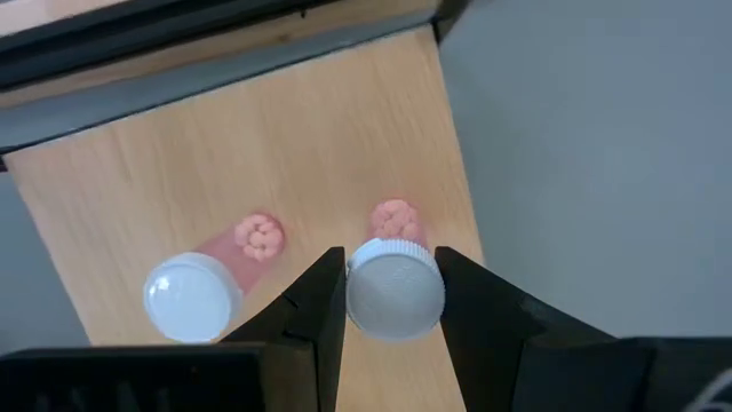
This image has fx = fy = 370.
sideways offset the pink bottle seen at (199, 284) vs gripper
left 5.7 cm
